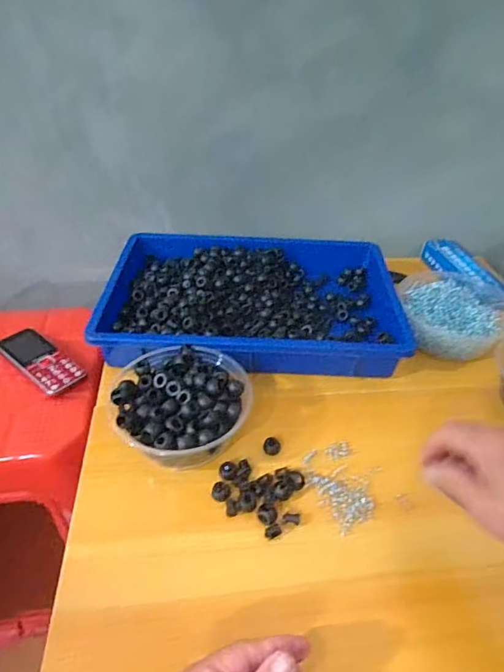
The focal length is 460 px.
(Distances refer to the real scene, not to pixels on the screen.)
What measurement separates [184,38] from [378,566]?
609 millimetres

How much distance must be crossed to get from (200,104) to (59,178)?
0.219 meters

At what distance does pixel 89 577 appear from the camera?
367mm

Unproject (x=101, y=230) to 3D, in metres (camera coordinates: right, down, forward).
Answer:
(-0.225, -0.157, 0.688)

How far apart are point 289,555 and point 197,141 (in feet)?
1.731

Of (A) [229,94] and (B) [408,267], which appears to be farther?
(B) [408,267]

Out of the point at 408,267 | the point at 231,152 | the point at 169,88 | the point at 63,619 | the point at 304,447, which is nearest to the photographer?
the point at 63,619

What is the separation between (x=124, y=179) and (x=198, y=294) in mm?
210

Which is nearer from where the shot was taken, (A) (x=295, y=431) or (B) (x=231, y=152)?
(A) (x=295, y=431)

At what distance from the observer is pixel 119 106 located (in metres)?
0.601

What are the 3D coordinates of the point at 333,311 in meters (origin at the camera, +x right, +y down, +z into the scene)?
(0.111, -0.033, 0.633)

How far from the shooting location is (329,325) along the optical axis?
61.0 centimetres

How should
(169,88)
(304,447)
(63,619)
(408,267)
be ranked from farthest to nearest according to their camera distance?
1. (408,267)
2. (169,88)
3. (304,447)
4. (63,619)

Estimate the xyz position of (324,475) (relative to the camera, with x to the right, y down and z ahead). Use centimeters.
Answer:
(7.0, 13.5, 44.6)

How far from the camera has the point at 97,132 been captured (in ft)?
2.019

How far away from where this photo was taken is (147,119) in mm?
613

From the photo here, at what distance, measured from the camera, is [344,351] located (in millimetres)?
528

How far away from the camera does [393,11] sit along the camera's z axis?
1.877 ft

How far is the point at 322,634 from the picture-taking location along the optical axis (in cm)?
34.6

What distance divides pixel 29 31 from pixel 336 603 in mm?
677

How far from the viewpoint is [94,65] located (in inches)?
22.46

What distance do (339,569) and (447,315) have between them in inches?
14.21

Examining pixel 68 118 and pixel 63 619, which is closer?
pixel 63 619
